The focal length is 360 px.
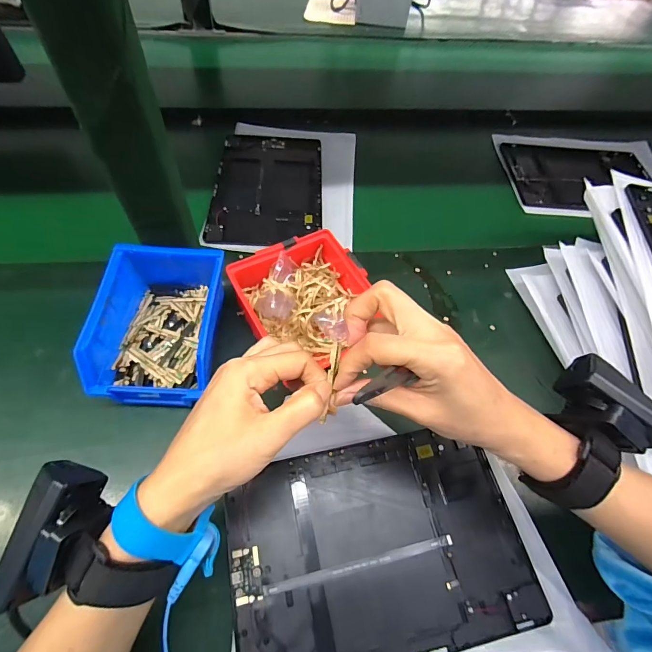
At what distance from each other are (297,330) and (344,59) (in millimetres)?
828

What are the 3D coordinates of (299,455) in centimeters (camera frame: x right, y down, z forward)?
(-2.5, 11.7, 33.1)

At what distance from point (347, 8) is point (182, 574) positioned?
114.2 centimetres

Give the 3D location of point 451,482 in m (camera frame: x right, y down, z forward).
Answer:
(0.112, 0.139, 0.331)

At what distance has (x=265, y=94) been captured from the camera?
89.2 cm

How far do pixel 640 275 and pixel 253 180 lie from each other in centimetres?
47.7

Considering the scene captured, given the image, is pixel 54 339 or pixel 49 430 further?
pixel 54 339

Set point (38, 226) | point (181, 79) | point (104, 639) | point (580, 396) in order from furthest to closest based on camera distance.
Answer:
1. point (181, 79)
2. point (38, 226)
3. point (580, 396)
4. point (104, 639)

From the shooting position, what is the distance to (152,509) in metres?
0.192

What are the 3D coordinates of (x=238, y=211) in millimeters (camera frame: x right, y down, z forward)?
(-121, -158, 491)

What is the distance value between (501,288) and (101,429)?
47.0cm

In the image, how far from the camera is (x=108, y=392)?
0.313m

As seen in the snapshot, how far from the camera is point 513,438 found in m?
0.232

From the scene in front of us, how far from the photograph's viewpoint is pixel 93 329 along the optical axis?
0.307 metres

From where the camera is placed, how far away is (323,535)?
0.304 metres

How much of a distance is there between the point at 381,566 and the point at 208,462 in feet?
0.621

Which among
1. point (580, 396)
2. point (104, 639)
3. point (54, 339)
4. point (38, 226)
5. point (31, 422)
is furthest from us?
point (38, 226)

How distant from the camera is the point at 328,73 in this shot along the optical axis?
35.31 inches

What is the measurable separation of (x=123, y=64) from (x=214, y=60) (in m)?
0.743

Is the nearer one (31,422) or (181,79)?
(31,422)

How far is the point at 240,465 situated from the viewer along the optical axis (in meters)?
0.199

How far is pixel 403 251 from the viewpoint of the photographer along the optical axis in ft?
1.532

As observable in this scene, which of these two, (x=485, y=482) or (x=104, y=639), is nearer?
(x=104, y=639)
